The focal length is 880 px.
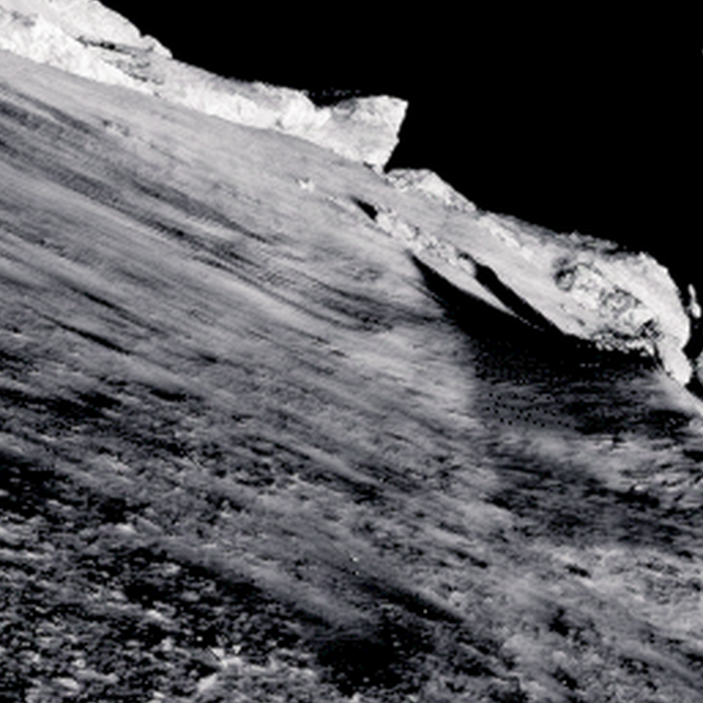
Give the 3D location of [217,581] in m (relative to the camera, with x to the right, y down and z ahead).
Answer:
(-0.64, 1.11, 4.85)

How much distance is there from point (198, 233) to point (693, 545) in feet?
44.8

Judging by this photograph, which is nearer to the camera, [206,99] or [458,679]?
[458,679]

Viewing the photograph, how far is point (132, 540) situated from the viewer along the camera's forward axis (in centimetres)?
473

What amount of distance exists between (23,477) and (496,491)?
9320 mm

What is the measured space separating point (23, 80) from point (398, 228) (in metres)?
16.6

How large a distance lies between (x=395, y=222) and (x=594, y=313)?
1431cm

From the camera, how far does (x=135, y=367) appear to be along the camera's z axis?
870cm

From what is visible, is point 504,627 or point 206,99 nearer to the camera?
point 504,627

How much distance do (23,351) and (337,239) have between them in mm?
26303

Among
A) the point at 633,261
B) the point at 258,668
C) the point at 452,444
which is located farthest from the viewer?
the point at 633,261

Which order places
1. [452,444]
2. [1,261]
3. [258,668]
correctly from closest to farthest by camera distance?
[258,668] → [1,261] → [452,444]

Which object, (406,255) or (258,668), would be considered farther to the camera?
(406,255)

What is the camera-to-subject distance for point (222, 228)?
25167 mm

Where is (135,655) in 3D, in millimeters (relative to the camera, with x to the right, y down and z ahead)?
(-764, 1076, 3617)

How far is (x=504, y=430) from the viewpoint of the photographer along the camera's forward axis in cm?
1772

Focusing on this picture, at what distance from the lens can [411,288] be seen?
105ft

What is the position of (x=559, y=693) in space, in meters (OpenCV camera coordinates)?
(1.52, 2.36, 6.61)

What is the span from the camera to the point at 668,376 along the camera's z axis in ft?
84.1

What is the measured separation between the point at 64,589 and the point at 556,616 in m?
6.05

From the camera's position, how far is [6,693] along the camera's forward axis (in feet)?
9.68

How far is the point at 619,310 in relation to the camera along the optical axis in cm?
4741

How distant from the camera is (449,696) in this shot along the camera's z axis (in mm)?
5205
